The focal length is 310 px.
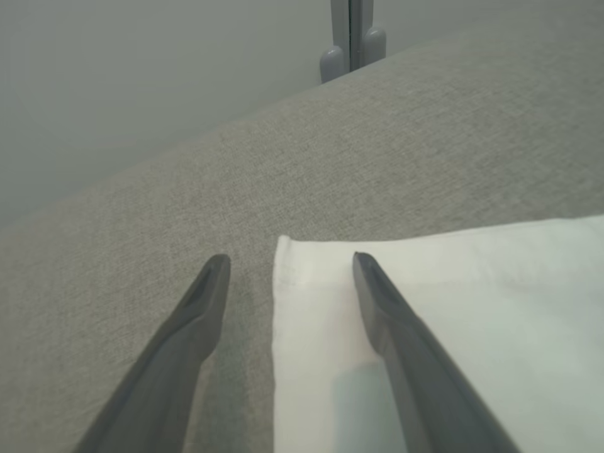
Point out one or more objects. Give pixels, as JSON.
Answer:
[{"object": "grey post", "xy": [350, 38]}]

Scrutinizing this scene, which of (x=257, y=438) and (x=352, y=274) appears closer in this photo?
(x=257, y=438)

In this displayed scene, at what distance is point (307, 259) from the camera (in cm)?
11.4

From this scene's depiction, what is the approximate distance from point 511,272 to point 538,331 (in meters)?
0.02

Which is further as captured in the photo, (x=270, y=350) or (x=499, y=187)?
(x=499, y=187)

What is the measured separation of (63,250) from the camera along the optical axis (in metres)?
0.14

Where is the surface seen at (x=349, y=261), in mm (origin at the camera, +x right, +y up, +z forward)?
(17, -13, 110)

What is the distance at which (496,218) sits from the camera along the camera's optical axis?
111 millimetres

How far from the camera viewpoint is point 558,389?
78 millimetres

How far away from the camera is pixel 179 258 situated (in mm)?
126

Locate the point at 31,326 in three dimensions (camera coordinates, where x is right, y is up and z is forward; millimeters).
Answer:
(-110, -41, 119)

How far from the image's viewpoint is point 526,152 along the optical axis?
128mm

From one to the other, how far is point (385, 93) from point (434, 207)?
0.09 m

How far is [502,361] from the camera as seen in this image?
0.08 meters

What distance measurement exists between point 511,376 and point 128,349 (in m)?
0.12

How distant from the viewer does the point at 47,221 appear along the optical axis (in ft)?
0.53

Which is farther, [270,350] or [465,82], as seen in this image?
[465,82]
